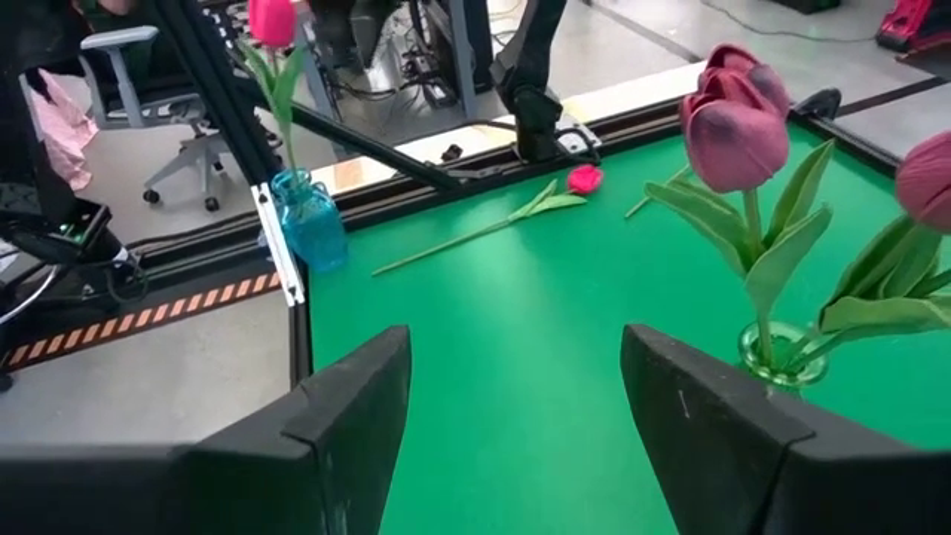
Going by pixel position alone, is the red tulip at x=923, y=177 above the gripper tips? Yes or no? Yes.
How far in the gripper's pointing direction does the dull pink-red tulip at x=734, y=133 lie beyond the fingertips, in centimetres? The dull pink-red tulip at x=734, y=133 is 7.6 cm ahead.
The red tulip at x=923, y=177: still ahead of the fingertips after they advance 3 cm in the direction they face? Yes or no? Yes.
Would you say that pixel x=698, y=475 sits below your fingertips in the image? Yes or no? Yes.
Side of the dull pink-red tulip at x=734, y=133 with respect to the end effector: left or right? Right.
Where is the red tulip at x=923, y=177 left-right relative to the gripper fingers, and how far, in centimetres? About 12.1 cm to the right.
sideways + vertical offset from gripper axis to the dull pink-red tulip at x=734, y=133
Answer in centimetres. Move 8.0 cm to the right and 3.9 cm up.
